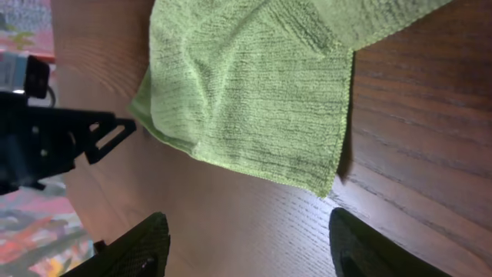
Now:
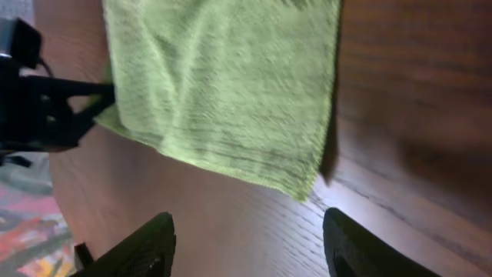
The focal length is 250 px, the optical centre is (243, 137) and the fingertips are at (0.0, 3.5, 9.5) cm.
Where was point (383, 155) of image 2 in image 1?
[388, 162]
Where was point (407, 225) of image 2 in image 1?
[404, 213]
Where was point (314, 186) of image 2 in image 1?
[332, 185]
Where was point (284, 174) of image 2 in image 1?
[308, 176]
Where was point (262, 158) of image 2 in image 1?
[289, 163]
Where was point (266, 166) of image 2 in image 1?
[292, 170]
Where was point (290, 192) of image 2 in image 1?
[314, 191]
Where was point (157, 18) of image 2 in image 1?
[199, 47]
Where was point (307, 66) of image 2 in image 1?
[328, 93]
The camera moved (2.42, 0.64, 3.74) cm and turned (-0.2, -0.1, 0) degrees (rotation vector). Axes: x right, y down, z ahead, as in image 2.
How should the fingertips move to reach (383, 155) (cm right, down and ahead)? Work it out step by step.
In image 1: (388, 162)
Lens distortion: small
Corrected for the turn = (388, 162) rotated by (0.2, 0.1, 0) degrees = (389, 161)
Disparity in x = 389 - 383 = 6 px, too small to triangulate
Depth: about 11.1 cm
Right of the camera = (x - centre x) * depth / focal length = (383 - 243) * 11.1 / 250 = 6.2 cm
Down from the camera = (y - centre y) * depth / focal length = (155 - 137) * 11.1 / 250 = 0.8 cm
Offset = (right, down, depth) - fingertips = (6.2, 0.8, 11.1) - (0.0, 3.5, 9.5) = (6.2, -2.7, 1.6) cm
Between the fingers? no
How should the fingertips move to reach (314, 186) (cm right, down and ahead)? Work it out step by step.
In image 1: (332, 185)
Lens distortion: small, but the point shifts too little to triangulate reliably
Depth: about 13.8 cm
Right of the camera = (x - centre x) * depth / focal length = (314 - 243) * 13.8 / 250 = 3.9 cm
Down from the camera = (y - centre y) * depth / focal length = (186 - 137) * 13.8 / 250 = 2.7 cm
Offset = (right, down, depth) - fingertips = (3.9, 2.7, 13.8) - (0.0, 3.5, 9.5) = (3.9, -0.8, 4.3) cm
Between the fingers? no
